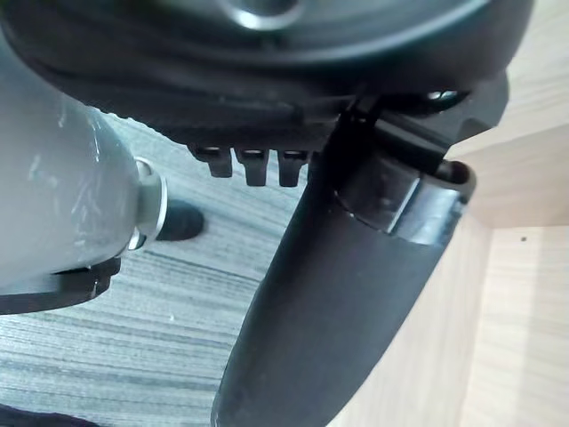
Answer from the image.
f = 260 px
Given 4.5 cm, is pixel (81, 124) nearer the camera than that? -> Nope.
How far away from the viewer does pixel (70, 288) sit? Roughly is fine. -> 13 cm.
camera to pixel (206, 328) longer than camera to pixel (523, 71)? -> Yep.
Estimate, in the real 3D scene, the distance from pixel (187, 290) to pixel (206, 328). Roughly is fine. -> 8 cm.
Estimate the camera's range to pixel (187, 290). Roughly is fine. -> 47 cm.
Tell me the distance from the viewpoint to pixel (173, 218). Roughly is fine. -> 44 cm.
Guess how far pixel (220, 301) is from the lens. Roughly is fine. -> 49 cm.
